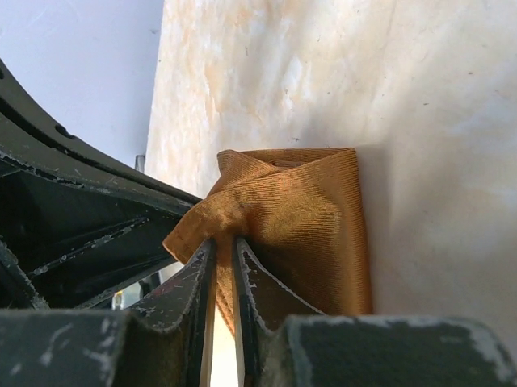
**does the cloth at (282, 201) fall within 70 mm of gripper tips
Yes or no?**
Yes

